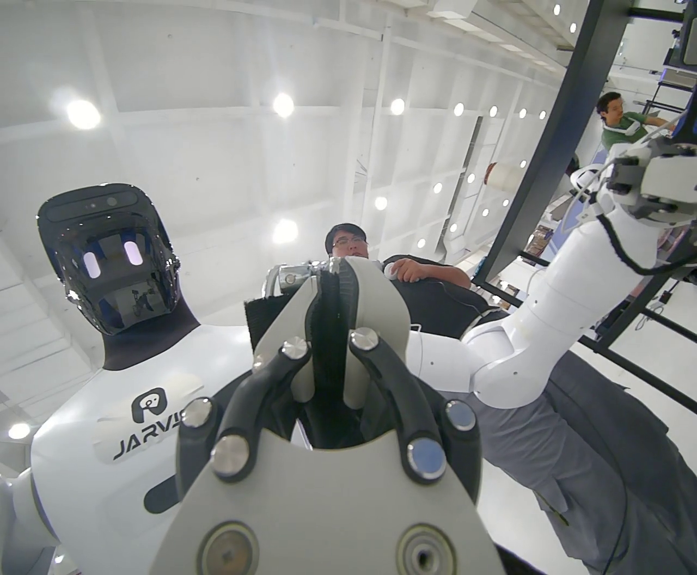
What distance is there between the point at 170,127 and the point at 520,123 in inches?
235.83

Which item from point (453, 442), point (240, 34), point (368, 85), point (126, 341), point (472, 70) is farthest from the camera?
point (472, 70)

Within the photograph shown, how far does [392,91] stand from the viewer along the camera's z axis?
3.25 metres

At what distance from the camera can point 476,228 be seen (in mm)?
5873

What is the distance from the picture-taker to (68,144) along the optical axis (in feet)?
5.50

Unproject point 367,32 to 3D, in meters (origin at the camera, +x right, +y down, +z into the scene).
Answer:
(0.314, -2.634, 2.695)

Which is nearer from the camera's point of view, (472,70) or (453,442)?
(453,442)

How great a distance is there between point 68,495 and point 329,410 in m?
0.27

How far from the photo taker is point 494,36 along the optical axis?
10.735ft

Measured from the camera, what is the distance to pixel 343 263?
0.408 feet

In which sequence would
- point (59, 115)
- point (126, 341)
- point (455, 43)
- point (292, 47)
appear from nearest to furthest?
1. point (126, 341)
2. point (59, 115)
3. point (292, 47)
4. point (455, 43)

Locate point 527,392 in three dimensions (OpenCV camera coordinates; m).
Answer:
(0.293, 0.180, 0.387)

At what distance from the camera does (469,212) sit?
554.4 centimetres

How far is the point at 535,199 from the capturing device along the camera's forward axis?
70.5 cm

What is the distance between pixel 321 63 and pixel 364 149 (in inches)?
43.83

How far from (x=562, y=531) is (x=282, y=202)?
3067 mm

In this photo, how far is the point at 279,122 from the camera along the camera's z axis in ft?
8.36

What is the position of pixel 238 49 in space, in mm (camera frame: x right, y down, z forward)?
(-834, -1876, 2077)

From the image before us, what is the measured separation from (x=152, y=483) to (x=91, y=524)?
0.06 meters

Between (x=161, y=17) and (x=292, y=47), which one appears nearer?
(x=161, y=17)

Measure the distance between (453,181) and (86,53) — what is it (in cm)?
513.8

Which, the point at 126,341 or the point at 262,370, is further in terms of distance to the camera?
the point at 126,341

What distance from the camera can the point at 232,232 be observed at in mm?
2704
